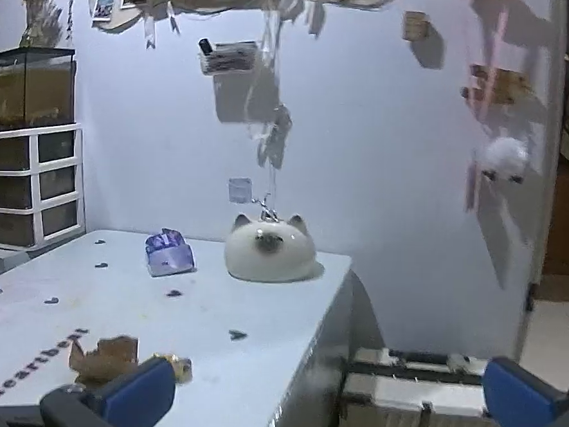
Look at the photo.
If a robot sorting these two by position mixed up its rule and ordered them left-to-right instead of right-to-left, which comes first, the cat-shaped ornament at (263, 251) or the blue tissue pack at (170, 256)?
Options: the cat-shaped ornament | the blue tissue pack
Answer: the blue tissue pack
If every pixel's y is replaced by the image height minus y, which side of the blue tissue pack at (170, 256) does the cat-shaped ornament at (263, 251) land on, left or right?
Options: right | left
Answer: right
